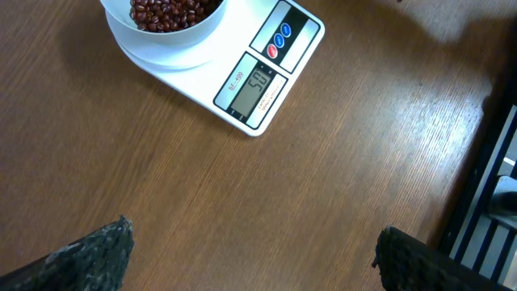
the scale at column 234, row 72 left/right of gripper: Left
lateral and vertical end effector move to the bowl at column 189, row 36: 6.1 cm to the left and 5.7 cm up
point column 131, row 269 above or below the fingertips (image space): Below
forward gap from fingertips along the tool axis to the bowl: 18.0 cm
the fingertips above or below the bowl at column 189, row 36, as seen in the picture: Below
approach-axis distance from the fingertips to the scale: 21.3 cm
